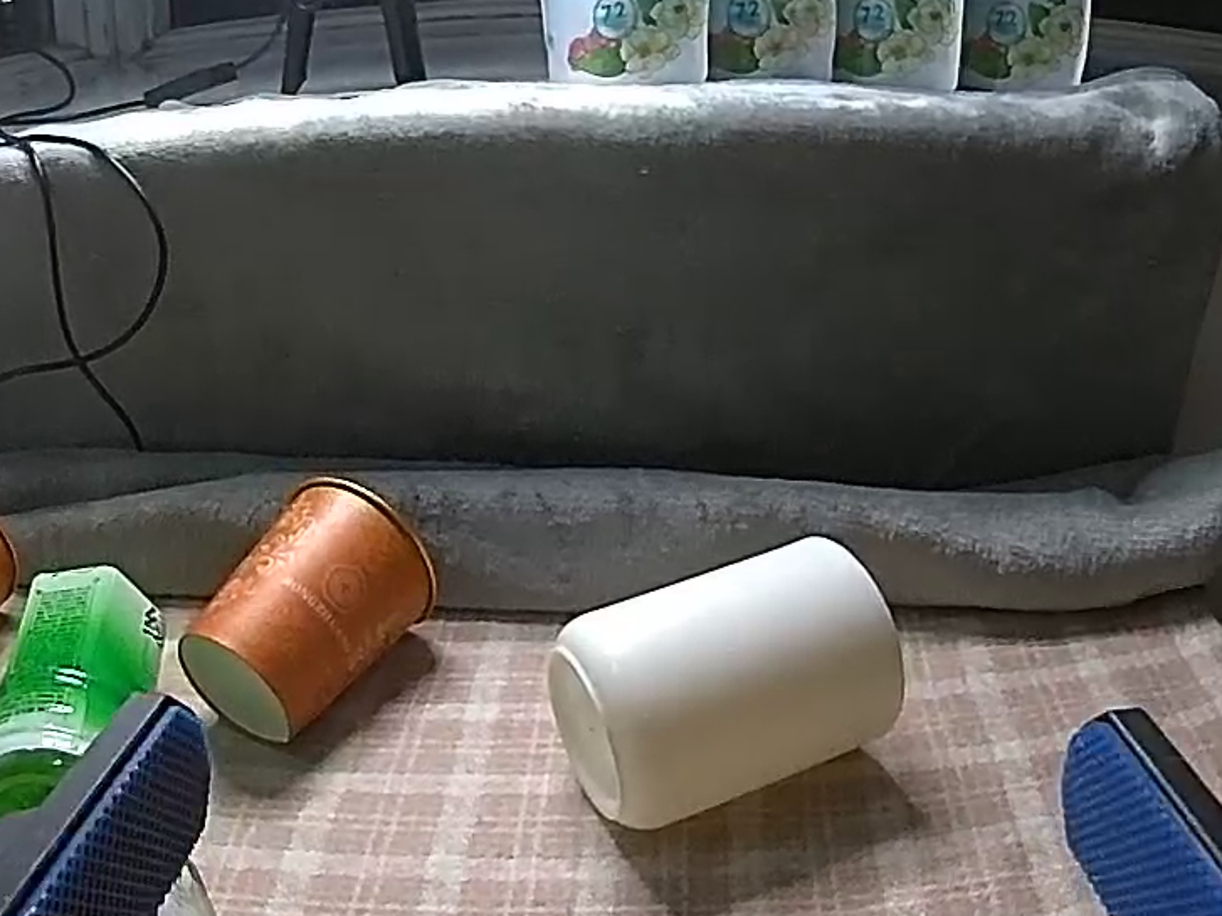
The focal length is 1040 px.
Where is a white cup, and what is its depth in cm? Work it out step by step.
Pixel: (738, 678)
Endpoints: (690, 578), (765, 783)
Size in the image = √((765 - 690)² + (783 - 578)²) = 218 px
True size ≈ 6.7 cm
Distance from the camera = focal length × true size / size in the image = 1040 × 6.7 / 218 = 32.0 cm
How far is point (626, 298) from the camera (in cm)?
41.5
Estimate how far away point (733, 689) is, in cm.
29.1
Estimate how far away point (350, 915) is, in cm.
27.8
